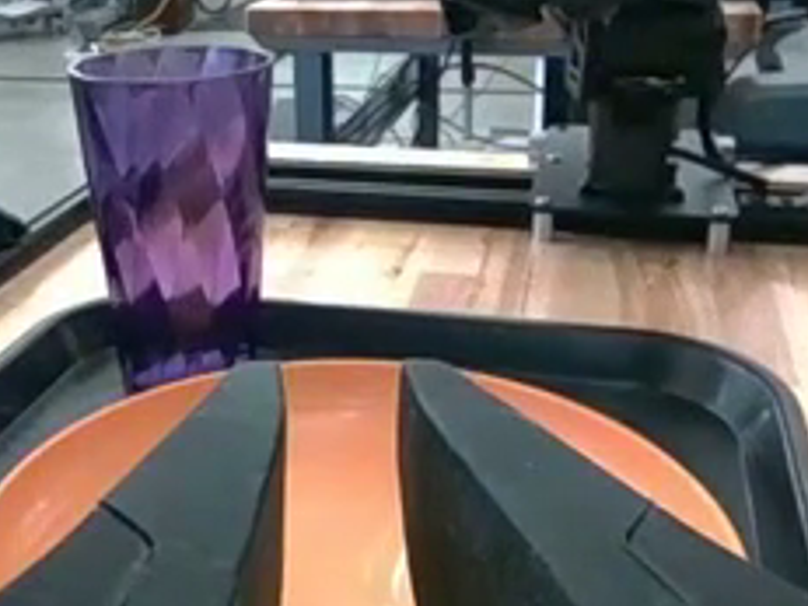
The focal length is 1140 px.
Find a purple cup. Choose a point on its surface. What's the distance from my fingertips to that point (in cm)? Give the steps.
Where the fingertips would meet: pixel (354, 419), depth: about 11.0 cm
Purple cup: pixel (176, 103), depth: about 46.5 cm
Ahead = object depth - fingertip depth = 46.5 - 11.0 = 35.5 cm
Right of the fingertips: about -4.0 cm
Down from the fingertips: about -6.7 cm
Total distance = sqrt(ahead^2 + right^2 + down^2) = sqrt(35.5^2 + (-4.0)^2 + (-6.7)^2) = 36.3 cm
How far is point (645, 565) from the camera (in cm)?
6.7
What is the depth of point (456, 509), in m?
0.086
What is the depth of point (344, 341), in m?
0.581
